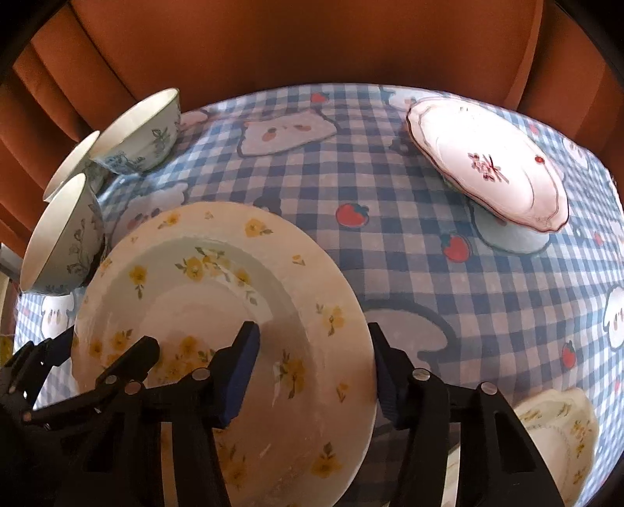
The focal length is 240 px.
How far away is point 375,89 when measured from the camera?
0.238m

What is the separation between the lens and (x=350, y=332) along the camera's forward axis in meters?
0.097

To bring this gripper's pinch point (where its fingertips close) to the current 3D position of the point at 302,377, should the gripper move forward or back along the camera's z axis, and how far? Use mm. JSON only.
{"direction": "back", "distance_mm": 27}

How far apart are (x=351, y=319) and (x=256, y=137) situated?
0.210 m

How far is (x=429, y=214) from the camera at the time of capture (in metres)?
0.159

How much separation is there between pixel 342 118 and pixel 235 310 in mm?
219

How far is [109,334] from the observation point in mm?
119

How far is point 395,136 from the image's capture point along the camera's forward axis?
202 millimetres

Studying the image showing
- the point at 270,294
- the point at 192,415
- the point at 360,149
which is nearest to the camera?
the point at 192,415

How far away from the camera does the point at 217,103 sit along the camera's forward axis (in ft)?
0.900

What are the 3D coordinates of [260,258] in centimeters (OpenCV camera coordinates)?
(-2.5, -0.4, 11.7)

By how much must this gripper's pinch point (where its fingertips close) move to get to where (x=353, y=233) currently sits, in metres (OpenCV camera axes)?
(0.028, -0.059, 0.029)

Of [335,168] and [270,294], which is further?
[335,168]

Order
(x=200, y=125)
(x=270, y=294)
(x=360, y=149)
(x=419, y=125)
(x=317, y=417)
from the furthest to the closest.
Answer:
1. (x=200, y=125)
2. (x=360, y=149)
3. (x=419, y=125)
4. (x=270, y=294)
5. (x=317, y=417)

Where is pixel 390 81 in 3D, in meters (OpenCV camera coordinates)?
(0.109, -0.253, 0.242)

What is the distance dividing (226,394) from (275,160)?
7.47 inches

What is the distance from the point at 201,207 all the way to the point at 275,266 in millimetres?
64

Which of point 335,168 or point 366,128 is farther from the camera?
point 366,128

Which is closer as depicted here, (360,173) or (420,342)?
(420,342)

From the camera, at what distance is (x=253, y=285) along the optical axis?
0.125 meters

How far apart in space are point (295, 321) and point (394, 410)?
0.058 metres

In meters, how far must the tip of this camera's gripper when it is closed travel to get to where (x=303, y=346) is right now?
0.027

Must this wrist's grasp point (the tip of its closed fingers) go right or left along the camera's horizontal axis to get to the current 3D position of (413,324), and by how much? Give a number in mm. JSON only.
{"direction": "right", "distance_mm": 59}

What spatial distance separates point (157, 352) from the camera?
0.397ft

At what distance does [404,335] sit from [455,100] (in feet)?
0.843

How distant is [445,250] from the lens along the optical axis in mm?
146

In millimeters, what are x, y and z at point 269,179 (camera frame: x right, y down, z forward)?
(-33, -72, 188)
